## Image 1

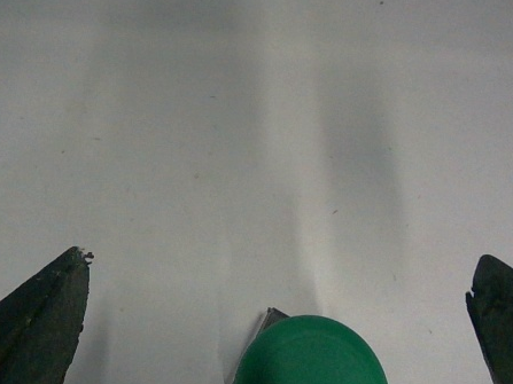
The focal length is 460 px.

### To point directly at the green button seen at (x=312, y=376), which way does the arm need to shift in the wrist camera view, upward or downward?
down

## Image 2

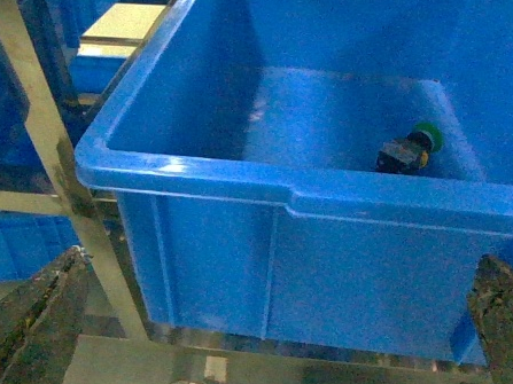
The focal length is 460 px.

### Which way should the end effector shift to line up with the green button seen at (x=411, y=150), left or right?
right

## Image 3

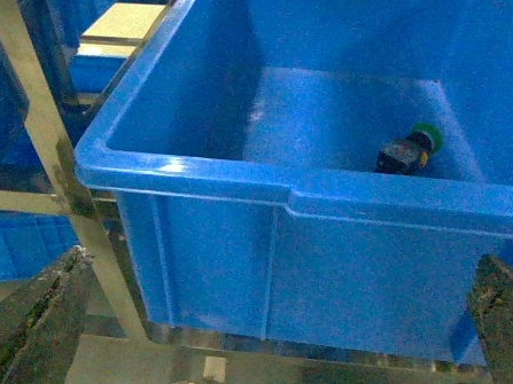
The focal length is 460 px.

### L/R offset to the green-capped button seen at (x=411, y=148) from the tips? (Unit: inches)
6.8 inches to the right

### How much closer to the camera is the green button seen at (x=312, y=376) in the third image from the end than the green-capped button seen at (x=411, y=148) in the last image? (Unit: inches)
15.2 inches

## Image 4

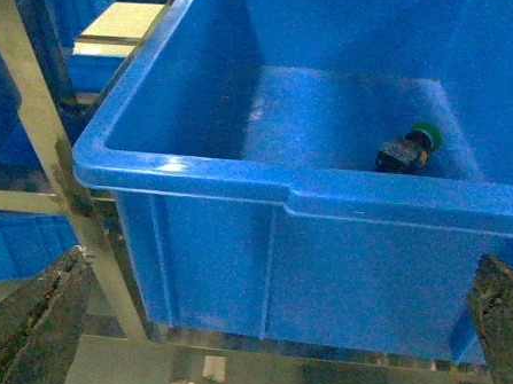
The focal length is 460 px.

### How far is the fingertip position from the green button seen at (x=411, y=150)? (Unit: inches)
16.7 inches

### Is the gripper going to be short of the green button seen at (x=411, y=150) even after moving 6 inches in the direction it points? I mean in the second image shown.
yes

